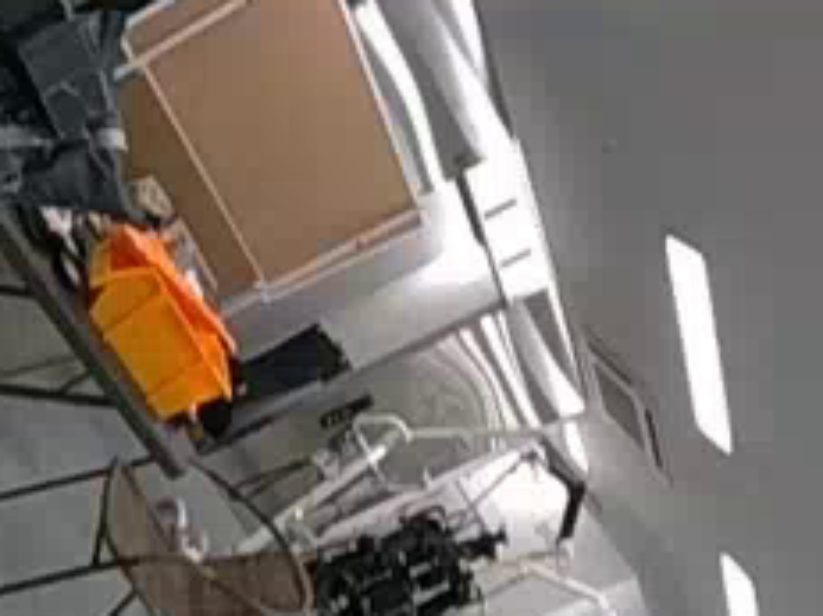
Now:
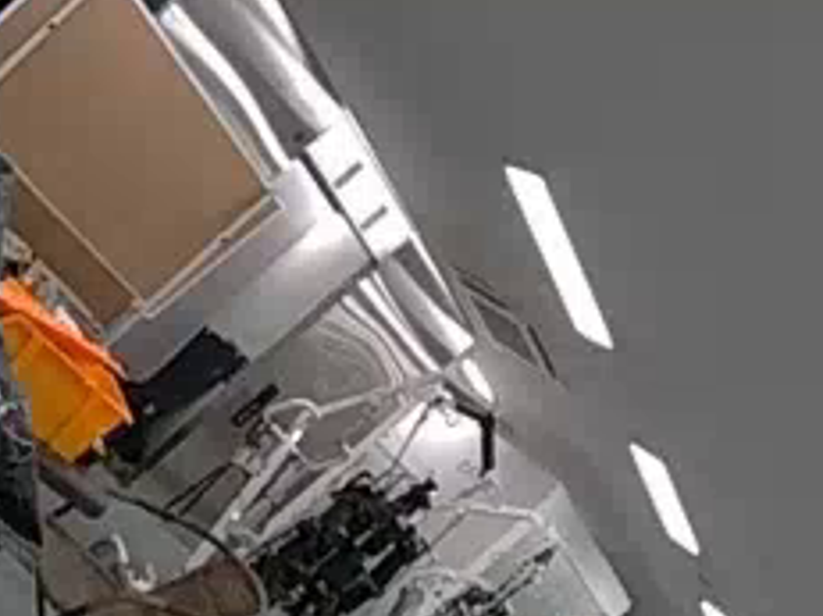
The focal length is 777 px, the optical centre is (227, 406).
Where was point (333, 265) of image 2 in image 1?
[460, 295]
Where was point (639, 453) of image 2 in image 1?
[729, 566]
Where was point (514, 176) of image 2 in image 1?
[675, 250]
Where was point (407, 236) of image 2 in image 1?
[544, 285]
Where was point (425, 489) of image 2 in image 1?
[495, 540]
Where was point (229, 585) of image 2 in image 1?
[277, 577]
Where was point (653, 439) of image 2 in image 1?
[749, 556]
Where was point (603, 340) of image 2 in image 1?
[723, 442]
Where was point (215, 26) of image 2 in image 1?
[405, 30]
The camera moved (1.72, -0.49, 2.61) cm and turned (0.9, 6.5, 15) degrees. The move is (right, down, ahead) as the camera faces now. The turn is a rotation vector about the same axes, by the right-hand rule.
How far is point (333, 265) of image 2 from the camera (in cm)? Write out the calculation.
In image 1: (460, 295)
Lens distortion: small
Without the rotation = (460, 295) rotated by (-0.9, -6.5, -15) degrees = (333, 266)
Disparity in y = 266 - 265 = 1 px, too small to triangulate
Estimated depth ≈ 548.8 cm
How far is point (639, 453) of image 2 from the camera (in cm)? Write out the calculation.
In image 1: (729, 566)
Lens distortion: small
Without the rotation = (729, 566) rotated by (-0.9, -6.5, -15) degrees = (637, 452)
Disparity in x = 637 - 639 = -2 px, too small to triangulate
Estimated depth ≈ 482.2 cm
